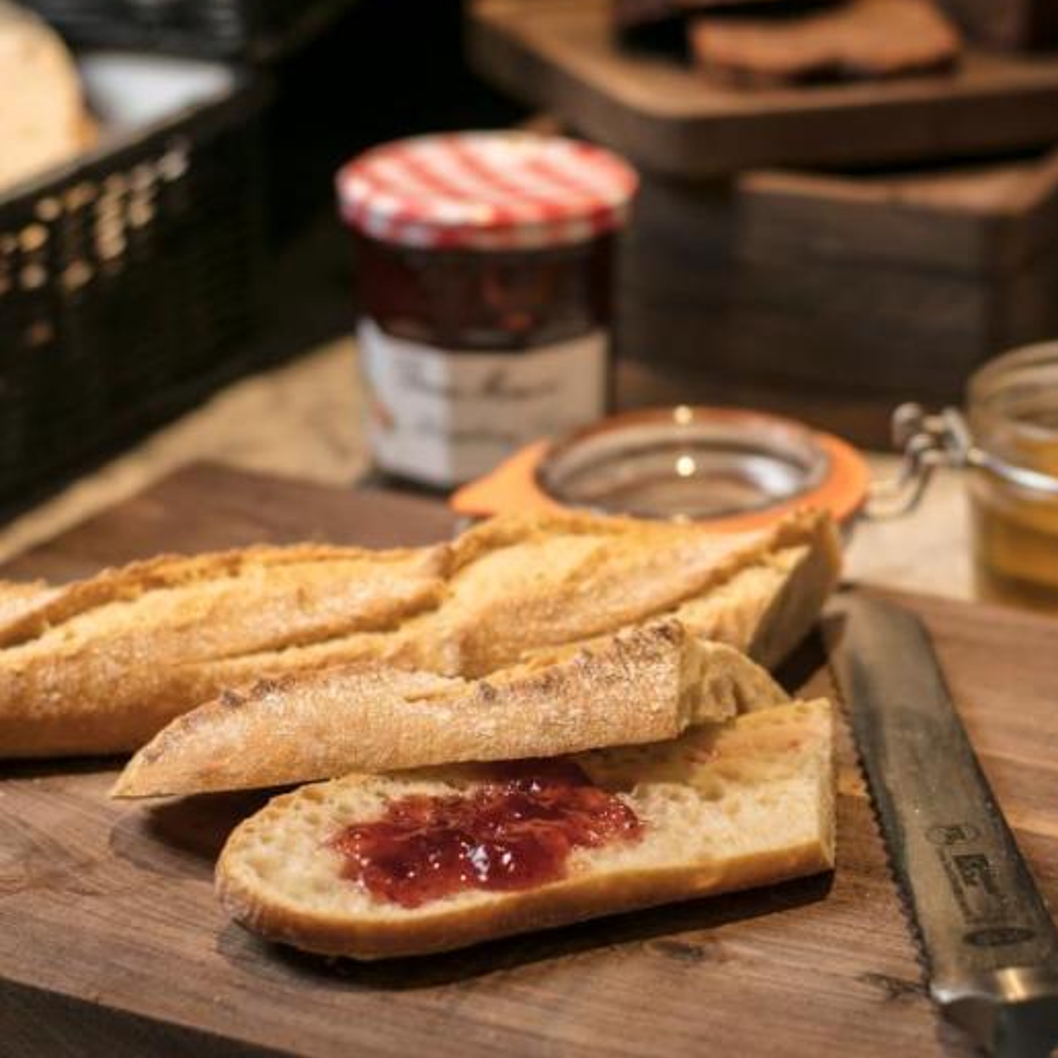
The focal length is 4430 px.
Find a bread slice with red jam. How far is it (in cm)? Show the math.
Position in the image: (536, 837)
Endpoints: (220, 890), (835, 786)
Size in pixels = sqrt((835 - 220)^2 + (890 - 786)^2) = 624 px
Actual size ≈ 12.7 cm
Depth = focal length * actual size / size in pixels = 4430 * 12.7 / 624 = 90.2 cm
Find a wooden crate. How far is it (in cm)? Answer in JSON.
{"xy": [858, 283], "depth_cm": 121.3}
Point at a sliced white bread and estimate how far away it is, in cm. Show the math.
Position in the image: (454, 714)
Endpoints: (124, 771), (774, 677)
Size in pixels = sqrt((774 - 124)^2 + (771 - 677)^2) = 657 px
Actual size ≈ 13.7 cm
Depth = focal length * actual size / size in pixels = 4430 * 13.7 / 657 = 92.4 cm
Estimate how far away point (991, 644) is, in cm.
102.7
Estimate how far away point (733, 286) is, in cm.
123.1
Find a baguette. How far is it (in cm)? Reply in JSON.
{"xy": [136, 646], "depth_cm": 96.3}
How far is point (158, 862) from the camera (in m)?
0.922
